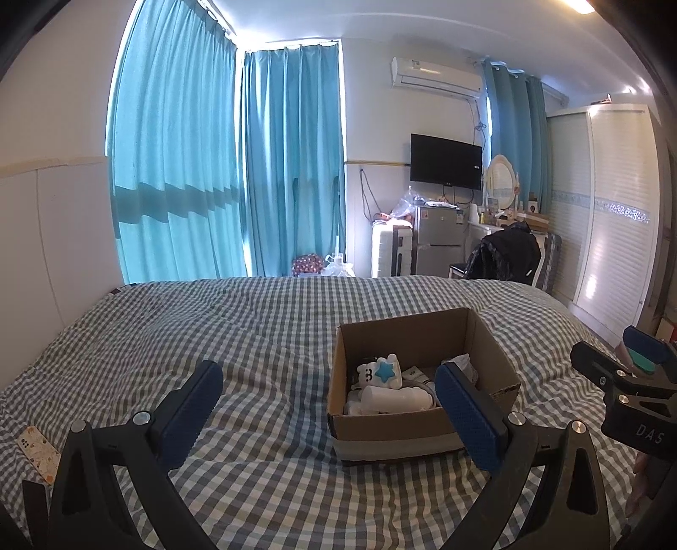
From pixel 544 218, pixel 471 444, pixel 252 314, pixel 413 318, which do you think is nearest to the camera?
pixel 471 444

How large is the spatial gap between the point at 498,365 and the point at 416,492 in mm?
187

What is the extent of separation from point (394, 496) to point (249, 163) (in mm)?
2436

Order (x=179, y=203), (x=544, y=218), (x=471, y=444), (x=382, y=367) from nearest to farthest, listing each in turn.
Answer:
(x=471, y=444), (x=382, y=367), (x=179, y=203), (x=544, y=218)

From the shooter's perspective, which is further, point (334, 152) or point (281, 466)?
point (334, 152)

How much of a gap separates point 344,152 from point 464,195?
1.181 metres

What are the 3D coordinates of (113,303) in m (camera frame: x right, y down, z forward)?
(-0.666, 0.039, 0.604)

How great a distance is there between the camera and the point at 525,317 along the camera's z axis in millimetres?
473

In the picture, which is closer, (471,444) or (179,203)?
(471,444)

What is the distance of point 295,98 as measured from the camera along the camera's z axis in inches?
74.23

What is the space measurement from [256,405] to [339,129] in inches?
91.95

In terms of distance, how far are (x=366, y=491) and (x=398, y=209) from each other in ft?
6.910

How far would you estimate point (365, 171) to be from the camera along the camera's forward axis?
208.2cm

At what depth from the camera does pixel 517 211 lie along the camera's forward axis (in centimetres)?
192.4

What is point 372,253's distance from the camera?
2128 mm

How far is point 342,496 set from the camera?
21.1 centimetres

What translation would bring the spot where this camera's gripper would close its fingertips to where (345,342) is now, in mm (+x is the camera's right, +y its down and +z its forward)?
(28, 48, 278)

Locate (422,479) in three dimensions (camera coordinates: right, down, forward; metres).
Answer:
(0.111, 0.222, 0.232)

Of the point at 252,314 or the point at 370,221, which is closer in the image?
the point at 252,314

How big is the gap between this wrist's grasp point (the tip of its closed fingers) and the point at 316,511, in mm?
182

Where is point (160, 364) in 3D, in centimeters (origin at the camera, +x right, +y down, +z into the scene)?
(-28.8, 12.7, 36.9)

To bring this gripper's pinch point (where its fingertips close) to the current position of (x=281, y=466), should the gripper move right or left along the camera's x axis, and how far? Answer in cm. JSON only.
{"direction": "left", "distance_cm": 5.1}

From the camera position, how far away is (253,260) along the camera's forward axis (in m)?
2.400

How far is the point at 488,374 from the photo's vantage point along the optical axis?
30.0 centimetres

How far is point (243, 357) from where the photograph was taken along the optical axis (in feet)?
1.390

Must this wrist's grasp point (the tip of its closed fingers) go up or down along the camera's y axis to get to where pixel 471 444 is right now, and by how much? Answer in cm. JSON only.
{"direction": "down", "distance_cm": 1.9}

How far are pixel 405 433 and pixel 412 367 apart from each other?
0.195 metres
